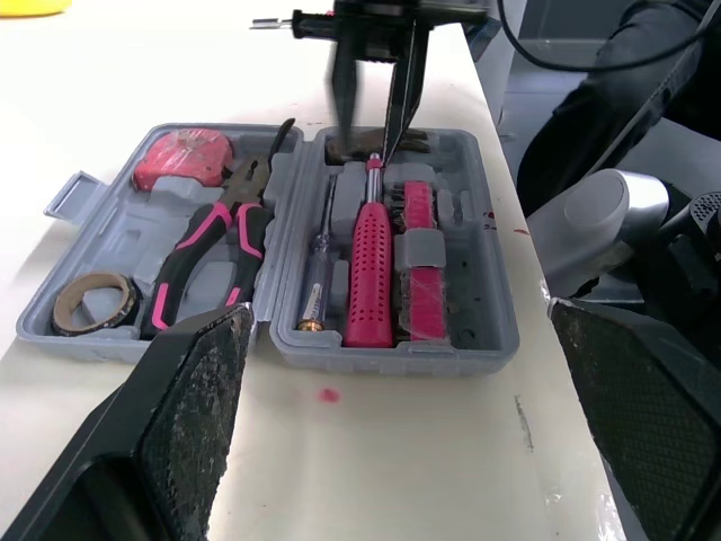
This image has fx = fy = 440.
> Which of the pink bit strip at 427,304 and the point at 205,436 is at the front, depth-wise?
the point at 205,436
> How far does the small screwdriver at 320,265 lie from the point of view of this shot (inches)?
9.7 inches
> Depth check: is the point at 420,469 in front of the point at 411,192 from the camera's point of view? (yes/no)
yes
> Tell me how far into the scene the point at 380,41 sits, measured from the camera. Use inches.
8.3 inches
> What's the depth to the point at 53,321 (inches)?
8.8 inches
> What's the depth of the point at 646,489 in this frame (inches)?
2.8 inches
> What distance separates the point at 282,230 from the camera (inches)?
9.9 inches
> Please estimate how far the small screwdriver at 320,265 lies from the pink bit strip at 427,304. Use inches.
2.5 inches
